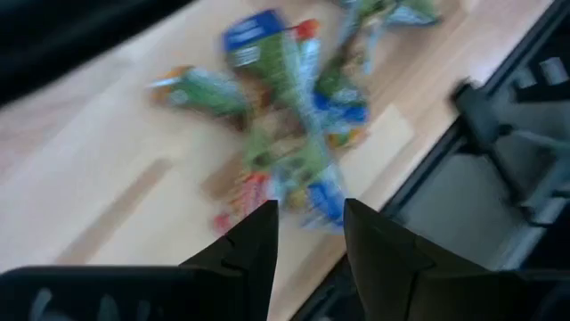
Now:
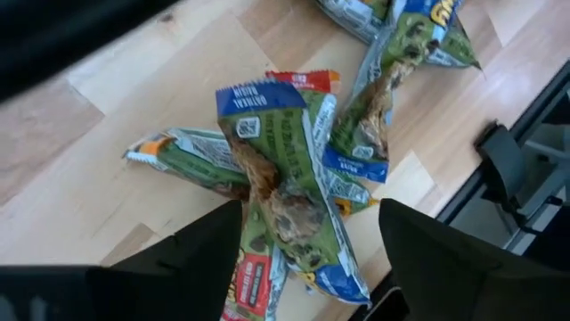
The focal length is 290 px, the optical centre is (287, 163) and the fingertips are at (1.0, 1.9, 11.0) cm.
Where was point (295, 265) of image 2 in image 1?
[290, 179]
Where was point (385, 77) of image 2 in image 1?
[359, 27]
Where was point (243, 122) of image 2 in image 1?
[245, 52]
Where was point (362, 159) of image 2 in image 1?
[348, 101]
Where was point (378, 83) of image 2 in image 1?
[354, 33]
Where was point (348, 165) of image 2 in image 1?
[335, 108]
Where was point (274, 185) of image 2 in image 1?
[268, 101]
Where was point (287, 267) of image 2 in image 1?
[284, 186]
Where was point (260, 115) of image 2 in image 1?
[255, 42]
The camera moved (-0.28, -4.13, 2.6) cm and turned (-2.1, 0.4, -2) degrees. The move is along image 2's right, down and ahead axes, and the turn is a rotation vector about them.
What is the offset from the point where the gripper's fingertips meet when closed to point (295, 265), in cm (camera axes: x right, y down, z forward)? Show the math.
Match in image 1: (290, 179)
Lens distortion: small
Corrected for the turn = (290, 179) rotated by (2.1, -0.4, 2) degrees = (288, 168)
Disparity in y = 168 - 265 = -97 px
Pixels from centre = 168 - 163 = 5 px
Depth = (focal length * move down - pixels from centre * move ahead) / disparity = (290 * (-4.13) - 5 * 2.6) / (-97) = (-1197.7 - 13) / (-97) = -1210.7 / (-97) = 12.5 cm
Right of the camera = (x - centre x) * depth / focal length = (295 - 287) * 12.5 / 290 = 0.3 cm
Down from the camera = (y - centre y) * depth / focal length = (265 - 163) * 12.5 / 290 = 4.4 cm
Offset = (right, down, depth) - fingertips = (0.3, 4.4, 12.5) - (1.0, 1.9, 11.0) = (-0.7, 2.5, 1.5) cm
Between the fingers? no
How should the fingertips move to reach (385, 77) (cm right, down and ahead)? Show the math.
Match in image 1: (359, 27)
Lens distortion: small
Corrected for the turn = (359, 27) rotated by (2.1, -0.4, 2) degrees = (363, 17)
Disparity in y = 17 - 77 = -60 px
Pixels from centre = 17 - 163 = -146 px
Depth = (focal length * move down - pixels from centre * move ahead) / disparity = (290 * (-4.13) - (-146) * 2.6) / (-60) = (-1197.7 - (-379.6)) / (-60) = -818.1 / (-60) = 13.6 cm
Right of the camera = (x - centre x) * depth / focal length = (385 - 287) * 13.6 / 290 = 4.6 cm
Down from the camera = (y - centre y) * depth / focal length = (77 - 163) * 13.6 / 290 = -4.0 cm
Offset = (right, down, depth) - fingertips = (4.6, -4.0, 13.6) - (1.0, 1.9, 11.0) = (3.6, -5.9, 2.6) cm
Between the fingers? no
